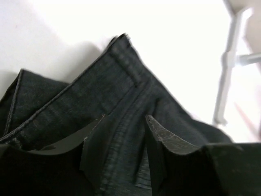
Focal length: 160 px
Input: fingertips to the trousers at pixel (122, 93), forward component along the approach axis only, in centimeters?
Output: The remaining forward travel before the fingers are even with the trousers at pixel (122, 93) is 5.2 centimeters.
